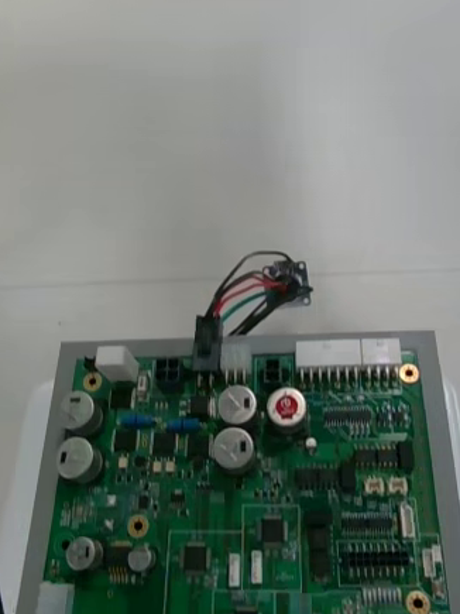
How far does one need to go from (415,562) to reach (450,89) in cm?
48.5

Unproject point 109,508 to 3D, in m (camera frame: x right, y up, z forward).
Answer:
(-0.055, -0.093, 0.254)

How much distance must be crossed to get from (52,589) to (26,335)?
270mm

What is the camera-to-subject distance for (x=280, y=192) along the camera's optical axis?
0.513m

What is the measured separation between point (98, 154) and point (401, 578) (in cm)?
47.9

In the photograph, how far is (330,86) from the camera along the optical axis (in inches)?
22.68

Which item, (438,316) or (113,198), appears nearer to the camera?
(438,316)

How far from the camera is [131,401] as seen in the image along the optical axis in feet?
0.903

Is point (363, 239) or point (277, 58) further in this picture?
point (277, 58)

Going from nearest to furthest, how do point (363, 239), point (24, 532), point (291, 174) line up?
point (24, 532) < point (363, 239) < point (291, 174)

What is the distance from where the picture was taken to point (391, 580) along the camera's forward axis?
8.80 inches

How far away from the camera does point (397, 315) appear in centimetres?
43.4

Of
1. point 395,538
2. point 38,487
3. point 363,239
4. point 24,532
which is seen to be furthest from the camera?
point 363,239

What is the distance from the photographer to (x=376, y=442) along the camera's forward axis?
0.821ft

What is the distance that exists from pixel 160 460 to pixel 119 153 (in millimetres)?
387

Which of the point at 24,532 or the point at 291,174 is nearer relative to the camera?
the point at 24,532

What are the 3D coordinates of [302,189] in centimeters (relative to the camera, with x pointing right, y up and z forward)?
(6.7, 10.7, 51.1)

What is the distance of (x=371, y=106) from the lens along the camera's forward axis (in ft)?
1.820

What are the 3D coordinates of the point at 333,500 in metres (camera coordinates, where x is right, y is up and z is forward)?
(0.046, -0.086, 0.242)

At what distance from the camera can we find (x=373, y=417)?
0.257 metres

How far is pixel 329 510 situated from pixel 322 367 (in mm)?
64

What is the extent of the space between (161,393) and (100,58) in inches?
20.01

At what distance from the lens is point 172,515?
24.9 centimetres
